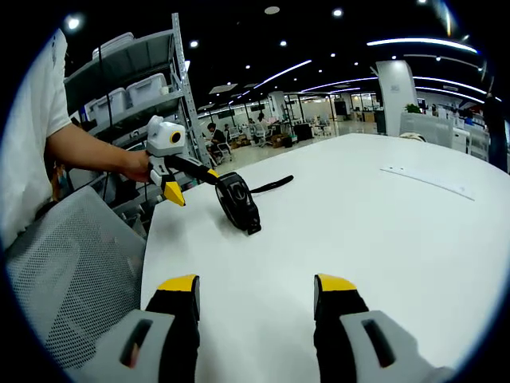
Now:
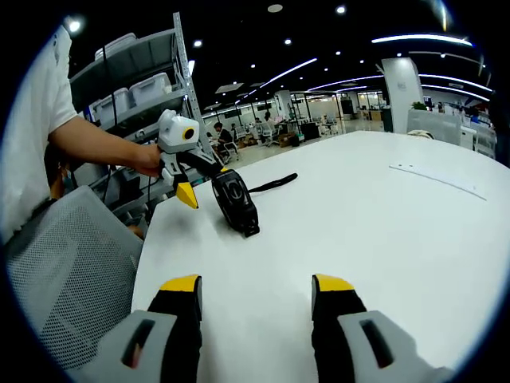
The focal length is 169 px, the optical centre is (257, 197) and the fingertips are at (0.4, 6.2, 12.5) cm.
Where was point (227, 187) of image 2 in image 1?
[232, 188]
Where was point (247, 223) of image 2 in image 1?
[249, 222]
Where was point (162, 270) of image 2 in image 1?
[167, 269]
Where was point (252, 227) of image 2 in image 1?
[254, 225]
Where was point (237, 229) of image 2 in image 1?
[240, 227]
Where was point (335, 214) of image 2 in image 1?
[330, 213]
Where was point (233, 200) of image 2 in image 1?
[237, 201]
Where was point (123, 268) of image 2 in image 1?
[128, 268]
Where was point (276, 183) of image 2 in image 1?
[273, 185]
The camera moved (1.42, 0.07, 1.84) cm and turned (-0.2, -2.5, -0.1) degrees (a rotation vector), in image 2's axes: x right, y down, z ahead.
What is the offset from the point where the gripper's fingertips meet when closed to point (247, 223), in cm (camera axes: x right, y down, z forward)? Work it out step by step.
Same point in image 1: (249, 222)
Lens distortion: small
Without the rotation = (249, 222) rotated by (0.2, 2.5, 0.1) degrees = (256, 221)
Disparity in x = 256 - 247 = 9 px, too small to triangulate
Depth by eye: about 24.2 cm
Right of the camera: about -1.5 cm
Down from the camera: about 3.9 cm
From the fingertips = (right, down, depth) - fingertips = (-1.5, 3.9, 24.2) - (0.4, 6.2, 12.5) = (-1.9, -2.3, 11.7) cm
Is that point where the fingertips would close? no
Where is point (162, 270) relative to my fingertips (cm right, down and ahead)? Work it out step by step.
Same point in image 1: (167, 269)
Lens distortion: too large to triangulate
Depth by eye: about 20.7 cm
Right of the camera: about -14.2 cm
Down from the camera: about 10.9 cm
From the fingertips = (right, down, depth) - fingertips = (-14.2, 10.9, 20.7) - (0.4, 6.2, 12.5) = (-14.6, 4.7, 8.2) cm
Is that point where the fingertips would close? no
